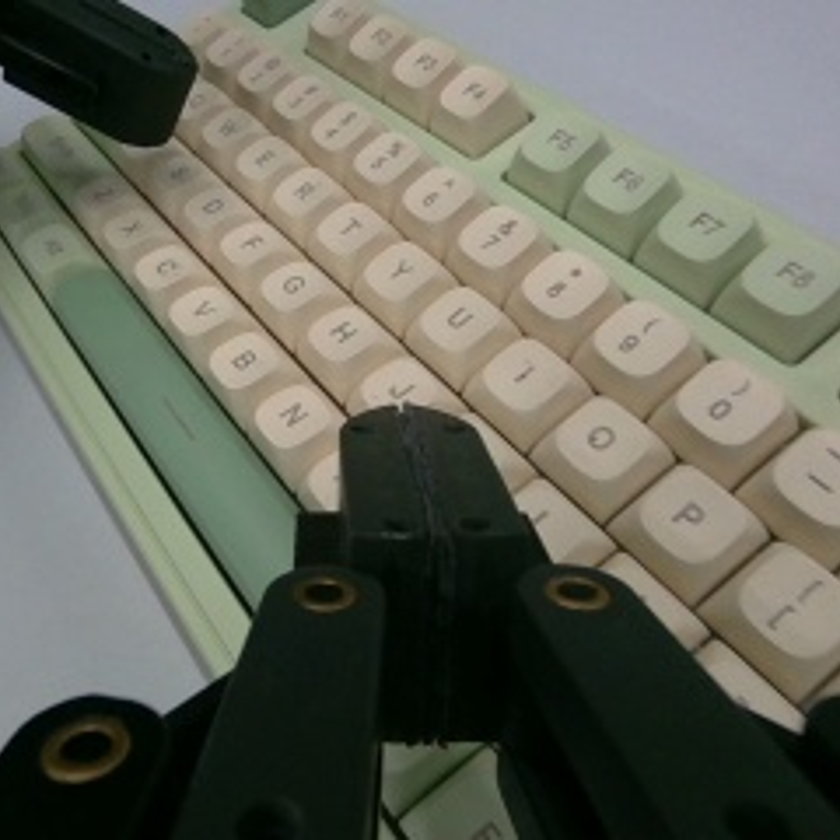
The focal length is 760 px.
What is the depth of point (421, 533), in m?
0.07
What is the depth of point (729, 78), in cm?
22.4
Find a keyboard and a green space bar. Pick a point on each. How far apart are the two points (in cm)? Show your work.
Keyboard: at (782, 446), depth ≈ 12.5 cm
Green space bar: at (229, 495), depth ≈ 14.4 cm
Difference in the image plane ≈ 9.5 cm
Depth difference = 14.4 - 12.5 = 1.9 cm
Straight-line distance = √(difference in the image plane² + depth difference²) = √(9.5² + 1.9²) = 9.7 cm
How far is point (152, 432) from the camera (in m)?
0.16
